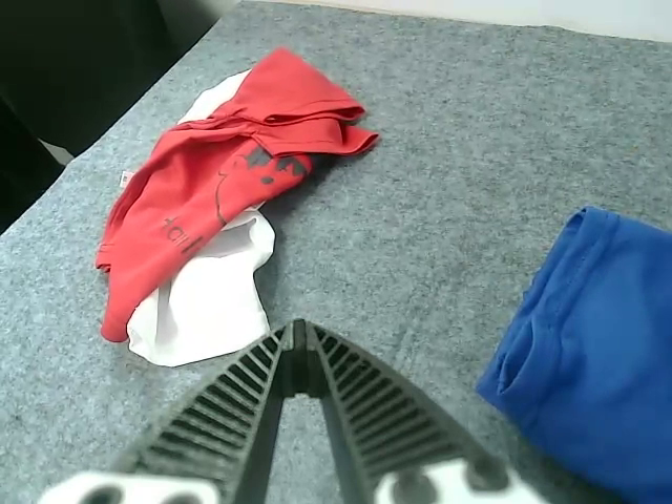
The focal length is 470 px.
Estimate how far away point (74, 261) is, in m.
0.398
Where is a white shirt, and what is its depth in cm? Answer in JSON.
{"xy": [211, 300], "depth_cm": 32.1}
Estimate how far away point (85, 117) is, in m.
0.736
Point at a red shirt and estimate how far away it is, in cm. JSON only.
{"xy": [225, 179], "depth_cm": 36.5}
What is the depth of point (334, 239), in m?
0.362
